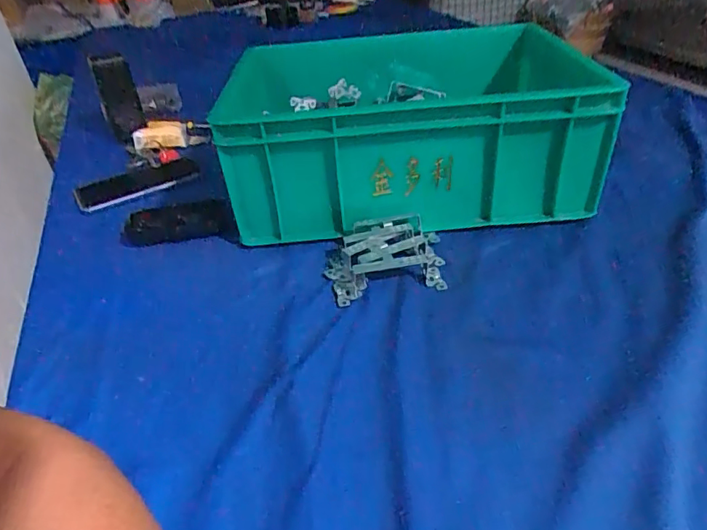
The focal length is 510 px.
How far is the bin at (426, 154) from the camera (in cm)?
64.1
